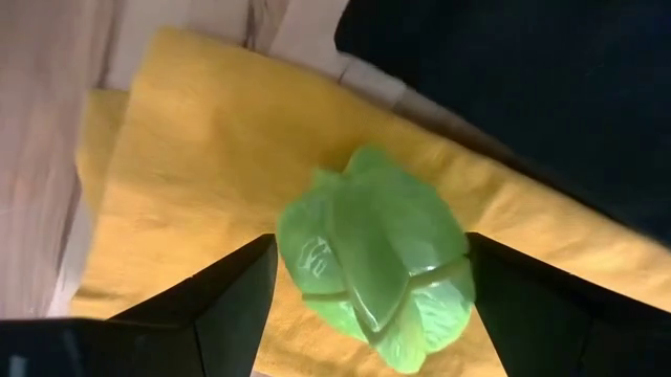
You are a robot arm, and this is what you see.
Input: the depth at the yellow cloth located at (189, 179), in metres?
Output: 0.112 m
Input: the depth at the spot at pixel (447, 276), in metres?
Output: 0.089 m
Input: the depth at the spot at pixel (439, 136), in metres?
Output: 0.112 m
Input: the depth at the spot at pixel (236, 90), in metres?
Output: 0.102 m
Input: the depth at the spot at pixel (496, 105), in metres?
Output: 0.100 m
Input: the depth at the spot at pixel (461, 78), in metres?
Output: 0.099 m
